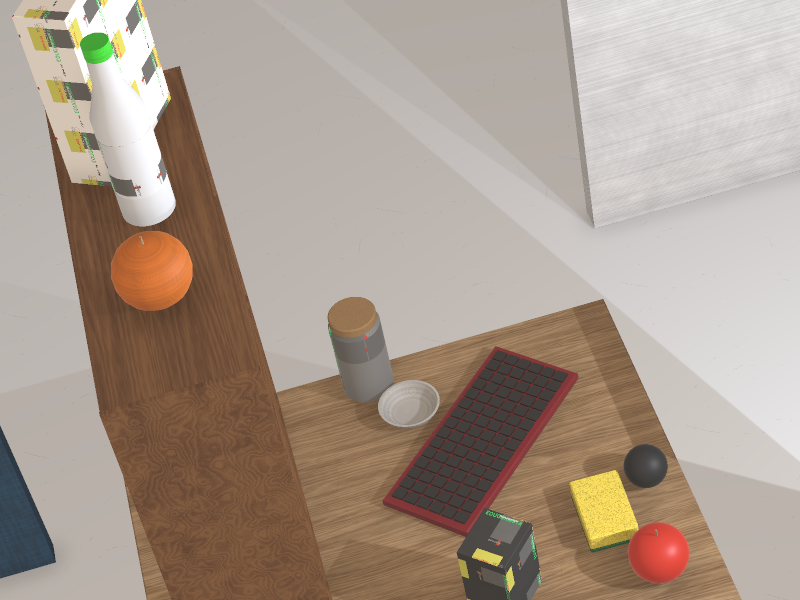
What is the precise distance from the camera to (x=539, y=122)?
4168mm

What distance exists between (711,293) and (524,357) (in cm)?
102.8

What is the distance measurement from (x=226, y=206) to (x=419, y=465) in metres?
1.54

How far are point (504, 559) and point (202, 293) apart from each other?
55.8 centimetres

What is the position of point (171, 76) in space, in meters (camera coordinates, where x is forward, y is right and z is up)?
(2.395, -0.268, 0.262)

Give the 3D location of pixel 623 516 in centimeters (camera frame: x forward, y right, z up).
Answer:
(257.4, 28.2, -27.3)

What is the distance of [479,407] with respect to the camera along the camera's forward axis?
2.76 metres

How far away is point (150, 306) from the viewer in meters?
2.08

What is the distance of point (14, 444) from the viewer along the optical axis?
3761 millimetres

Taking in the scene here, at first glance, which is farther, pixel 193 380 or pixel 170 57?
pixel 170 57

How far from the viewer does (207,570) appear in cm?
222.1

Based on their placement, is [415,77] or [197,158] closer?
[197,158]

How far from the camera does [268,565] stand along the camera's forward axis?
2.24 metres

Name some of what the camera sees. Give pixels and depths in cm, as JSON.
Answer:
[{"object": "sponge", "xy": [603, 510], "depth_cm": 258.6}, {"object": "bowl", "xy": [409, 404], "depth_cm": 279.9}]

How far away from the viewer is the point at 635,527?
2.56m

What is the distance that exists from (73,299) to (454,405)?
1439 millimetres

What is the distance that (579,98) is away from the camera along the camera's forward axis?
12.110ft

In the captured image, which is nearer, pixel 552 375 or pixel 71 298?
pixel 552 375
